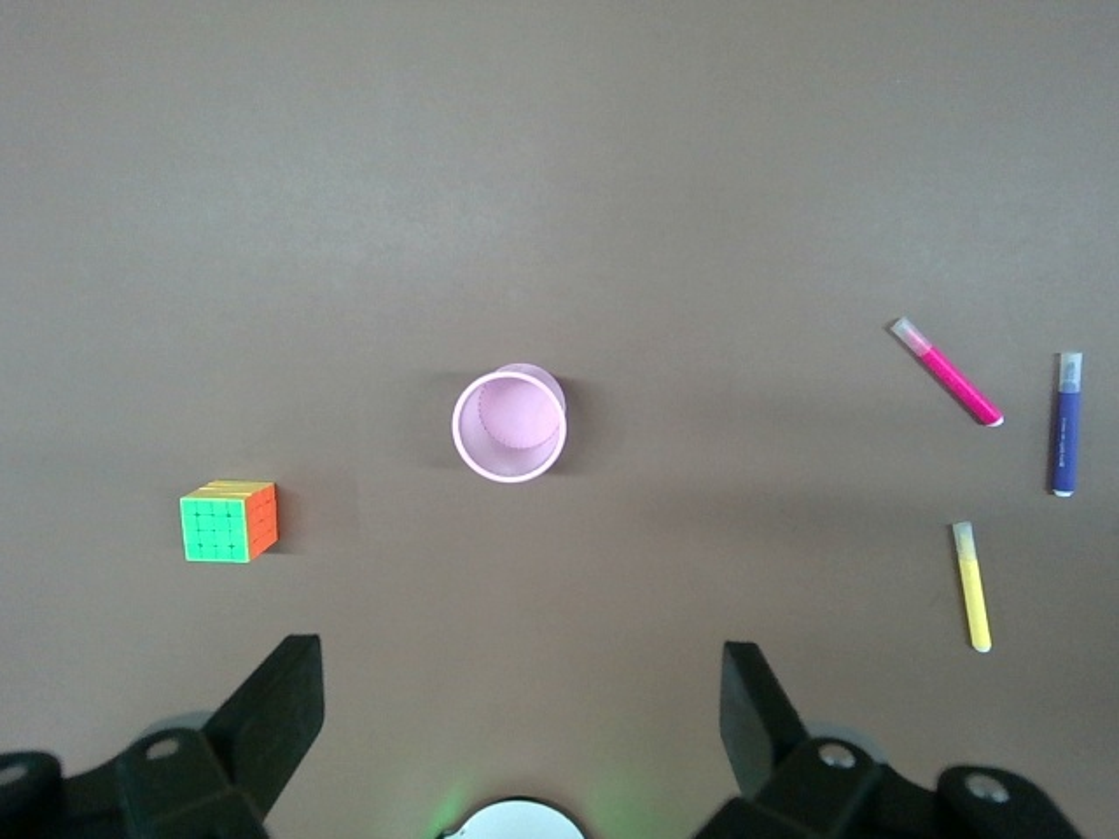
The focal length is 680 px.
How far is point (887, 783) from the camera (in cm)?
10.3
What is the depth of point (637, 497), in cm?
64.3
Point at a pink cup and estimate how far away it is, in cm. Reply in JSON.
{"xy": [511, 415], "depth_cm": 62.5}
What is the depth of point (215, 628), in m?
0.688
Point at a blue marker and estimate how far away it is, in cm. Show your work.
Location: (1067, 429)
Edge pixels: (1063, 495), (1070, 354)
Apparent size = sqrt((1070 - 1063)^2 + (495 - 354)^2) = 141 px
True size ≈ 12.8 cm
Distance from the camera = focal length * true size / apparent size = 680 * 12.8 / 141 = 61.7 cm
